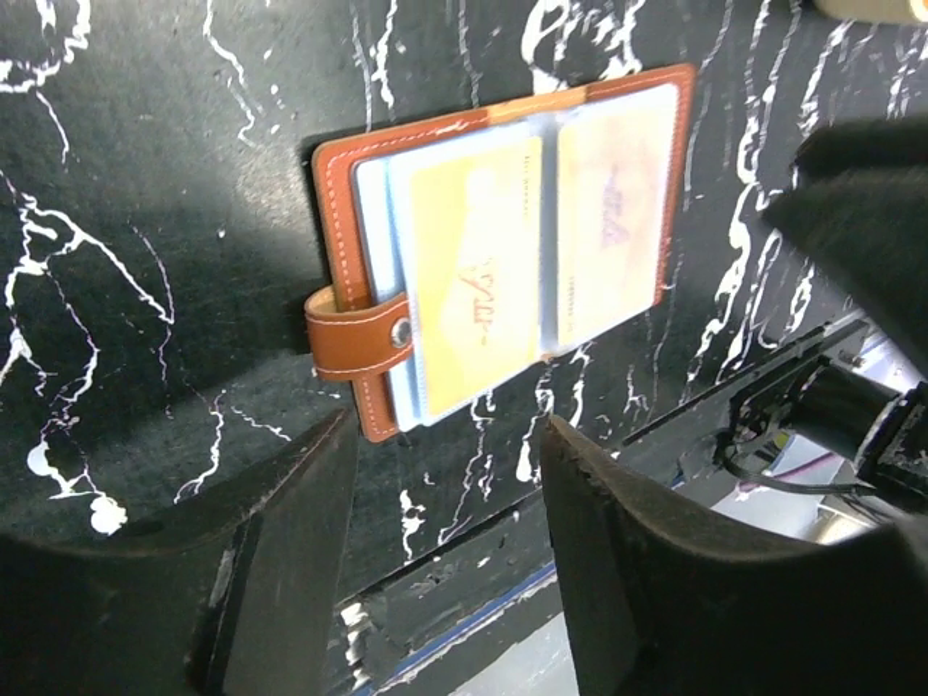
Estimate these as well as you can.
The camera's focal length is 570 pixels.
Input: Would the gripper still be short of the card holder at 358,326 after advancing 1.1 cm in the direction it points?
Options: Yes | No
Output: Yes
